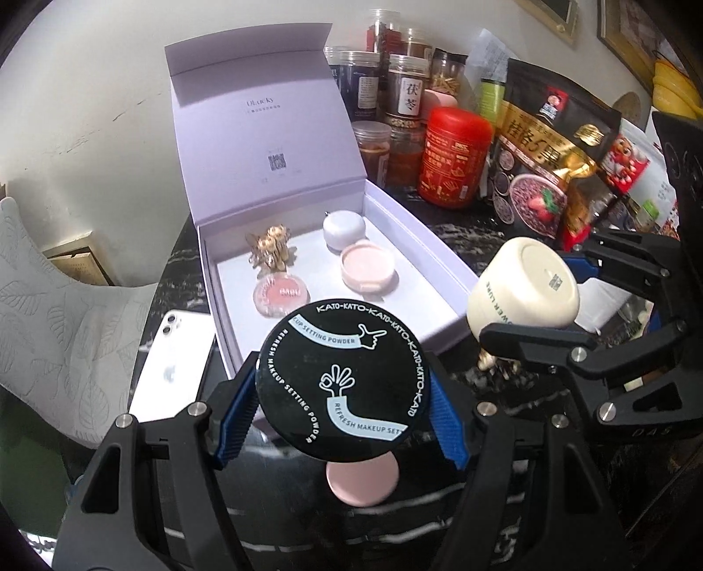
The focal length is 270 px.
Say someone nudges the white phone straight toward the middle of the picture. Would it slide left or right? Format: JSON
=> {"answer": "right"}
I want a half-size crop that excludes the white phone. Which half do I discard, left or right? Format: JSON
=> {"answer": "left"}
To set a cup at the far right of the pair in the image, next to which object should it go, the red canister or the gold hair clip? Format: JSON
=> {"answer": "the red canister"}
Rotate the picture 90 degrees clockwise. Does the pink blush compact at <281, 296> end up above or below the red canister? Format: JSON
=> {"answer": "above"}
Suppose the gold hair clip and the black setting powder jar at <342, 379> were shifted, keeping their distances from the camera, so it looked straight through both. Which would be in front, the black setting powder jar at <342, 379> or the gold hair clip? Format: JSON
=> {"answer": "the black setting powder jar"}
